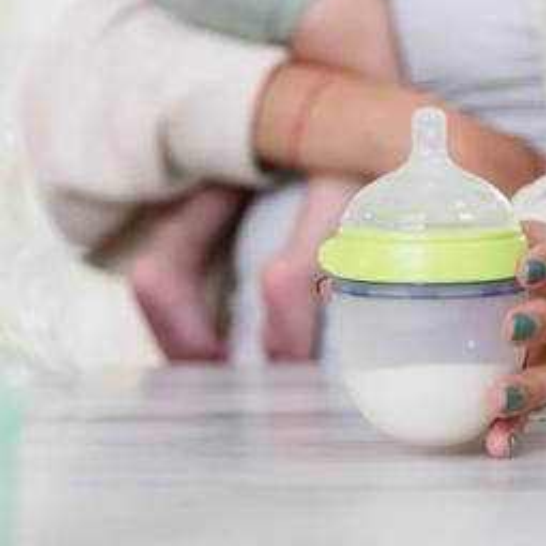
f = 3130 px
Q1. How far is the baby bottle from me, looking through this camera? No need to be exact. Tell me briefly.
A1. About 4 feet from the camera.

Q2. For the surface at column 538, row 39 and the surface at column 7, row 180, whose distance to the camera is larger? Tell me briefly.
A2. The surface at column 538, row 39 sits farther back.

Q3. Guess how far the surface at column 50, row 140 is from the lens. No need to be exact. Tell me briefly.
A3. About 5 feet from the camera.

Q4. Estimate how far from the lens the surface at column 206, row 330 is. No need to be exact. Tell me briefly.
A4. 5 feet.

